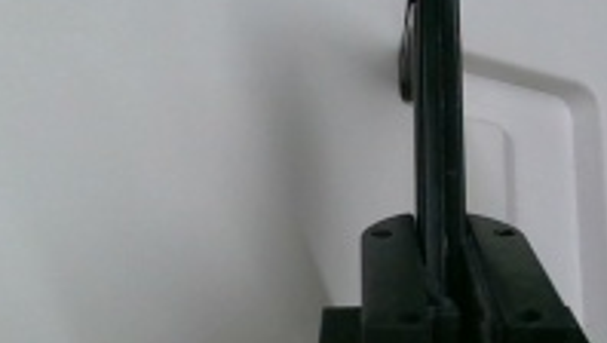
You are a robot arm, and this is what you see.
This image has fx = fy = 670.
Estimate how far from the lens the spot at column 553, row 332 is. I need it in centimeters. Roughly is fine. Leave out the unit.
7

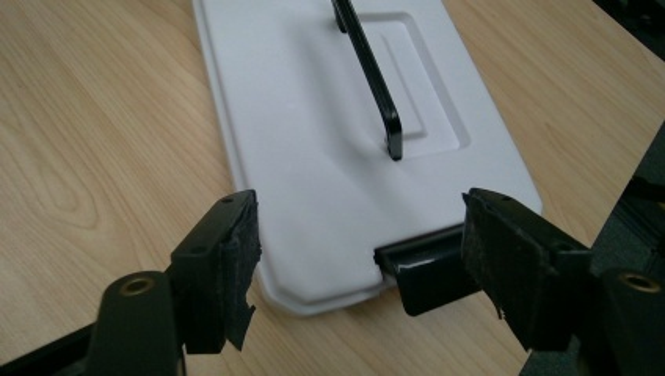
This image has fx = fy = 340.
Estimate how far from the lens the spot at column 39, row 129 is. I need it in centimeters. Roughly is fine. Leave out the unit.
18

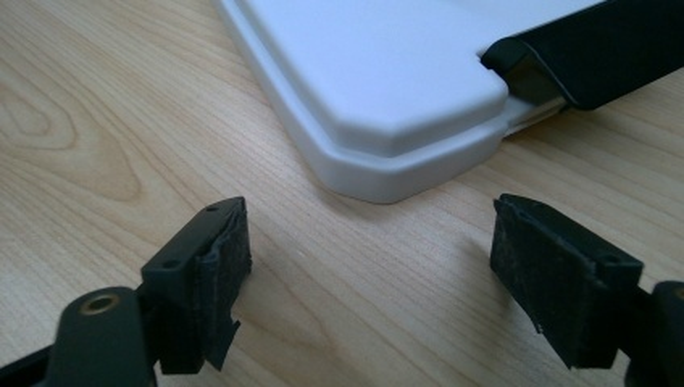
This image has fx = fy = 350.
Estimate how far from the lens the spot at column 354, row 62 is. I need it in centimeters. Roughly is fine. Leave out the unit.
11

